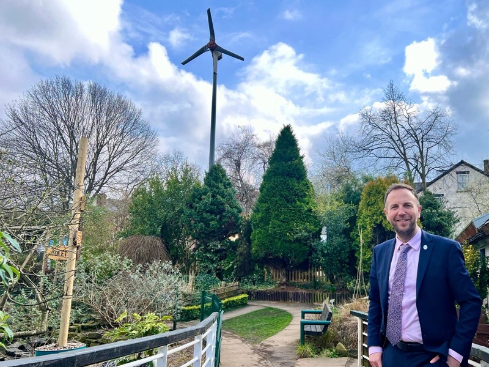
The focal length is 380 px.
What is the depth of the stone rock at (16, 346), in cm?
721.1
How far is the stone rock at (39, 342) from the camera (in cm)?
689.1
